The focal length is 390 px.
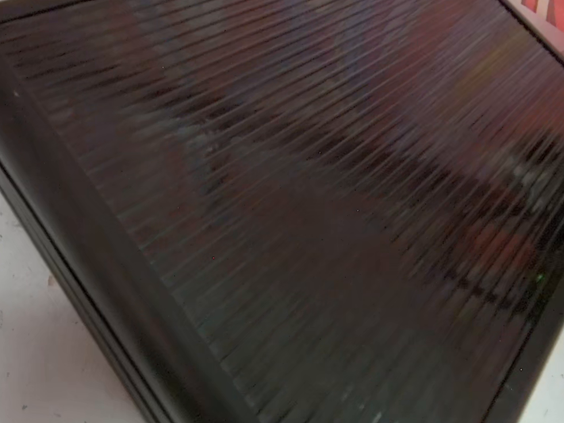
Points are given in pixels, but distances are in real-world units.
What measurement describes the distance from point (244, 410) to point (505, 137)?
0.18m

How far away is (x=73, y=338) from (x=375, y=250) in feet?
0.40

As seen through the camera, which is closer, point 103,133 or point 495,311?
point 103,133

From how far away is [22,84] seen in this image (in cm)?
10.4

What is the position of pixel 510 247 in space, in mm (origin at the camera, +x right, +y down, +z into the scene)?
(87, 15, 176)

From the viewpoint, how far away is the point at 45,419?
12.8 cm

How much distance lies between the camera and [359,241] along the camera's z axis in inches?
5.46

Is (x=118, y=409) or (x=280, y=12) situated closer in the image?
(x=118, y=409)

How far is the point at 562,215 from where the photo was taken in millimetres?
205

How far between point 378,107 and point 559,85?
0.15 meters

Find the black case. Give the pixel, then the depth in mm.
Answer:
(300, 203), 134 mm

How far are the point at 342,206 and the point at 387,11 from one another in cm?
12.0

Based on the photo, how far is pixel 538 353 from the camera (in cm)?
15.7

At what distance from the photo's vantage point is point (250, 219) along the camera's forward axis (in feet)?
0.40

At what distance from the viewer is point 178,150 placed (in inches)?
4.72

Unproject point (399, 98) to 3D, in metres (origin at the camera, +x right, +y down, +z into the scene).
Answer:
(0.048, -0.045, 0.187)

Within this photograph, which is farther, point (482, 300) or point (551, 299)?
point (551, 299)

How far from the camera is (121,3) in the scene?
136 millimetres
